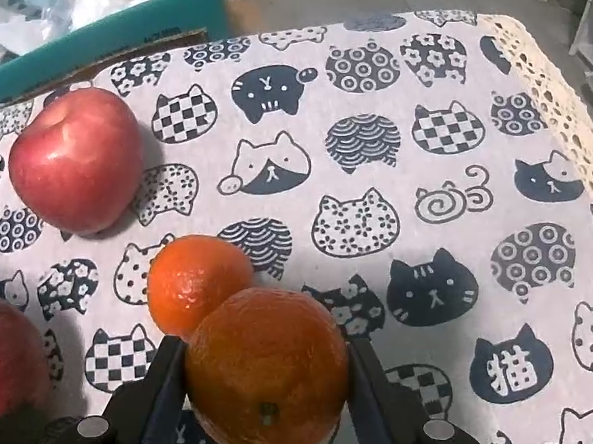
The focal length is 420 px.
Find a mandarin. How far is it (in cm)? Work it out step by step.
Location: (195, 284)
Opposite edges: (151, 314), (233, 245)
Span in the image = sqrt((233 - 151)**2 + (314 - 245)**2) = 107 px
True span ~ 4.3 cm
Distance = focal length * true span / span in the image = 420 * 4.3 / 107 = 16.9 cm
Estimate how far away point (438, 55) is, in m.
0.21
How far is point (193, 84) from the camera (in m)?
0.23
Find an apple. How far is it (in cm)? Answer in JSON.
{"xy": [75, 160], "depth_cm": 17.0}
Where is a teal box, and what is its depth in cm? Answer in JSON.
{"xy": [91, 36], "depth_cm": 35.1}
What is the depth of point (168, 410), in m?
0.09
